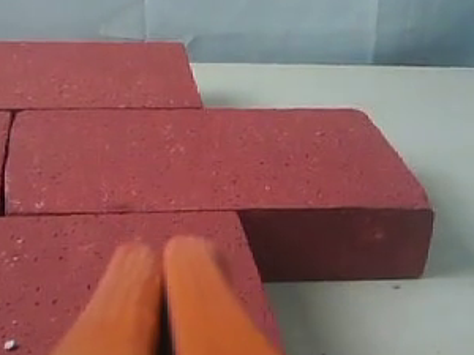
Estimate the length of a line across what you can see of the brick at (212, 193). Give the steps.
Real size ≈ 22.9 cm
Edges: (5, 191), (425, 197)
Size in the image = sqrt((425 - 5)^2 + (197 - 191)^2) = 420 px
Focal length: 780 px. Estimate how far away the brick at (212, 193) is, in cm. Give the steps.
Distance = focal length * real size / size in the image = 780 * 22.9 / 420 = 42.5 cm
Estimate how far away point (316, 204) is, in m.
0.42
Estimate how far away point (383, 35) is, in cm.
73.5
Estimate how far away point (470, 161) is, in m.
0.57
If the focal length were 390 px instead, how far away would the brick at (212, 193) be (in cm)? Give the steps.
Distance = focal length * real size / size in the image = 390 * 22.9 / 420 = 21.3 cm
